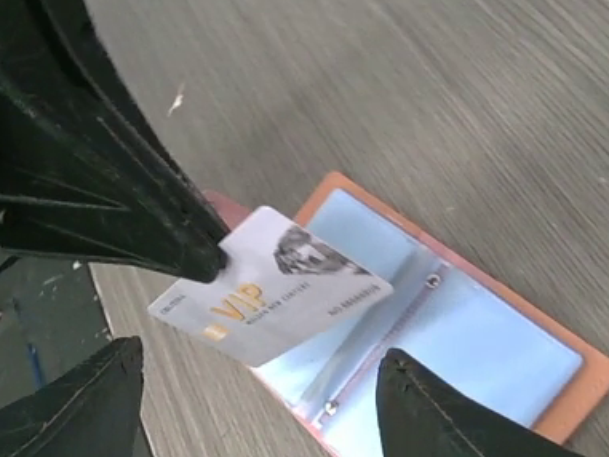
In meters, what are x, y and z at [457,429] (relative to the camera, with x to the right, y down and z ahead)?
(0.022, 0.029, 0.090)

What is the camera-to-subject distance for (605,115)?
270mm

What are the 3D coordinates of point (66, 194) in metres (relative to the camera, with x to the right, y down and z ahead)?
(-0.072, -0.010, 0.187)

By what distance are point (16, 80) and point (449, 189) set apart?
0.193 meters

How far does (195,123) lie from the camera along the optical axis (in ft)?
1.218

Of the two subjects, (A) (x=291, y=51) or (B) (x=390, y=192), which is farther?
(A) (x=291, y=51)

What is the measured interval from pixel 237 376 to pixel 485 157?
157 mm

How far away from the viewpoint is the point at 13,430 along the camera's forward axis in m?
0.084

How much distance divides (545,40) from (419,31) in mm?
61

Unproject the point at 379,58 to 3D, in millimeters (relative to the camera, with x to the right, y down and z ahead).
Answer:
(37, -86, 328)

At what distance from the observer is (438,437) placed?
0.093 metres

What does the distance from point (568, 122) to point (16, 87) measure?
21.9cm

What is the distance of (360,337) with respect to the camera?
279mm

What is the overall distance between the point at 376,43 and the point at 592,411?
0.202m

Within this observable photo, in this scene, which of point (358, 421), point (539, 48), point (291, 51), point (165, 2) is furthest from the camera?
point (165, 2)

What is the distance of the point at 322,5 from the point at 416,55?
6.9 centimetres

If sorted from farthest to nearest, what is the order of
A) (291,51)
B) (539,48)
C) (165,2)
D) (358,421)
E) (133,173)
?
(165,2), (291,51), (539,48), (358,421), (133,173)

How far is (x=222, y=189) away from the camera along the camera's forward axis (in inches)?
13.72

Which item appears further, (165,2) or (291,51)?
(165,2)

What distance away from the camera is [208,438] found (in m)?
0.305

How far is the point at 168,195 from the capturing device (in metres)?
0.190

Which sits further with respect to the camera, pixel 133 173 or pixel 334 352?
pixel 334 352

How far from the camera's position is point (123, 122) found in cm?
18.4
